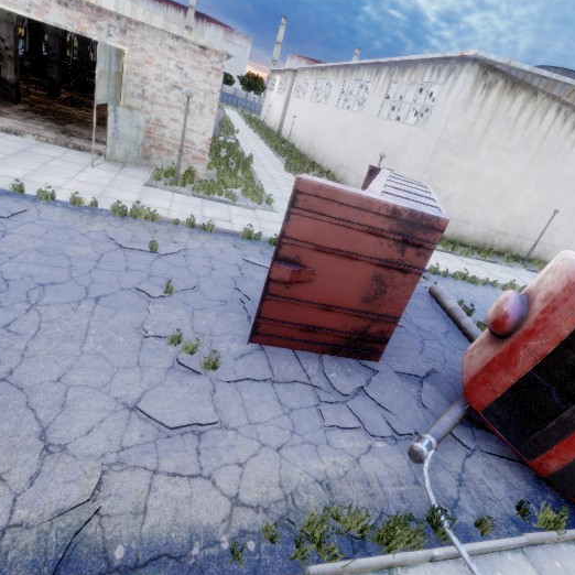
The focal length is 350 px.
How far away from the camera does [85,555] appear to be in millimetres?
3286

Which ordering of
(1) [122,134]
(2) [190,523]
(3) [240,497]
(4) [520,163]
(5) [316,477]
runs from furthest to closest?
(4) [520,163] → (1) [122,134] → (5) [316,477] → (3) [240,497] → (2) [190,523]

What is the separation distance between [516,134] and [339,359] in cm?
1639

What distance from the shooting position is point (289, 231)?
5.50 m

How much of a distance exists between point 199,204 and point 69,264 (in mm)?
6174

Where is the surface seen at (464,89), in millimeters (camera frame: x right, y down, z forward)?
(7717, -8639, 14863)

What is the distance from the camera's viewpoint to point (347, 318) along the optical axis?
646 cm

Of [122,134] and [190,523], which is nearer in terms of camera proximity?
[190,523]

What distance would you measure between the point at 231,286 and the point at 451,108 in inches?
537

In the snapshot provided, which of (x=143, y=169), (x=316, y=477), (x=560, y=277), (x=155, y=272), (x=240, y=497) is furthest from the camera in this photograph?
(x=143, y=169)

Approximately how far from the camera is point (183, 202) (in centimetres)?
1233

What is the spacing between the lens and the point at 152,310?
21.2 ft

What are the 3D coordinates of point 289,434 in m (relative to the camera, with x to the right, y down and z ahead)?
(0.03, 2.06, 5.03)

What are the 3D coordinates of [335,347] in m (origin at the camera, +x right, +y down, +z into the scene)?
(0.92, 1.13, 6.73)

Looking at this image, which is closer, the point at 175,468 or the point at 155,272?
the point at 175,468

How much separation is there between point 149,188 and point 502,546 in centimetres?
1295

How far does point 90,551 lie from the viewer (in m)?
3.32

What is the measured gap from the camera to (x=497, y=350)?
19.0ft

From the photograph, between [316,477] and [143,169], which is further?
[143,169]

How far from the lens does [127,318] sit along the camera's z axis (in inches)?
244

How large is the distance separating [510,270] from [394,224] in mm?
15423

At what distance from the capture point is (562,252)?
5842 mm

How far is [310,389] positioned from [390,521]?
7.65 feet
